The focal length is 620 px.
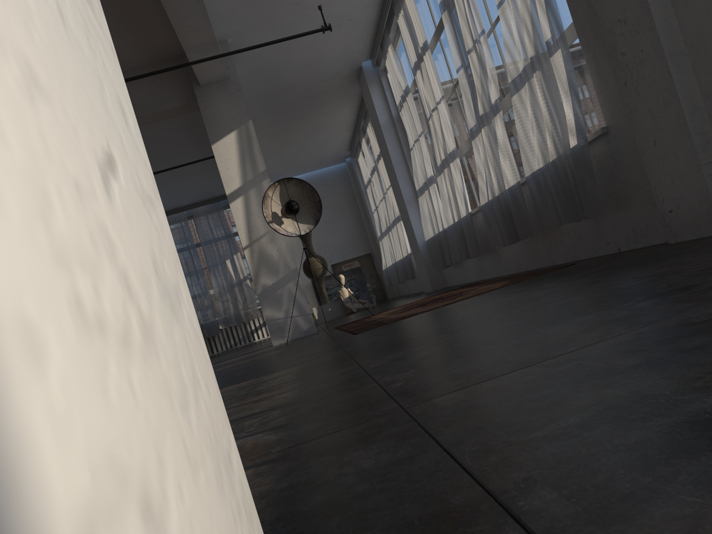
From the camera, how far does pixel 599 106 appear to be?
4411 mm

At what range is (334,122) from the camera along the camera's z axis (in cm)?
1296

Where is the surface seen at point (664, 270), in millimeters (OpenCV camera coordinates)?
(1053, -36, 2299)

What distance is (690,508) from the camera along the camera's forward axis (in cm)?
49

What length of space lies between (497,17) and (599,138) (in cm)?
191

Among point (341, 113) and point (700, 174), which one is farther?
point (341, 113)

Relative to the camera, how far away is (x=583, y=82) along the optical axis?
14.8 feet

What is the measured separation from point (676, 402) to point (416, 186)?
9034mm

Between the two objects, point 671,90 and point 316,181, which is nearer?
point 671,90

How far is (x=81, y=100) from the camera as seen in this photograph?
7.3 inches

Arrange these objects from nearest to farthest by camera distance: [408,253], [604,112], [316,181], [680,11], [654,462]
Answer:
1. [654,462]
2. [680,11]
3. [604,112]
4. [408,253]
5. [316,181]

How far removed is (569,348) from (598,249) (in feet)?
12.3

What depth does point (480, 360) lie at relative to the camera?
5.11 ft

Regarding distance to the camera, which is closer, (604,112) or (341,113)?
(604,112)

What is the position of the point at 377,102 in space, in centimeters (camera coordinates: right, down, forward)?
(-9, -298, 1031)

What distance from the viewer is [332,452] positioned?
3.50ft

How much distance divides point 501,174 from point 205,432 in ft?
19.4

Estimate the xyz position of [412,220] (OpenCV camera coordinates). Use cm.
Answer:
(51, -99, 1026)

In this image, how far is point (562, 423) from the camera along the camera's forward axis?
0.82 meters

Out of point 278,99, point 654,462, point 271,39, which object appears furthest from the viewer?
point 278,99

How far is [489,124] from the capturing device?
234 inches

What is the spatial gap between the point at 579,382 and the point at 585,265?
3371 mm

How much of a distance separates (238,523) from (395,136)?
10.4 m
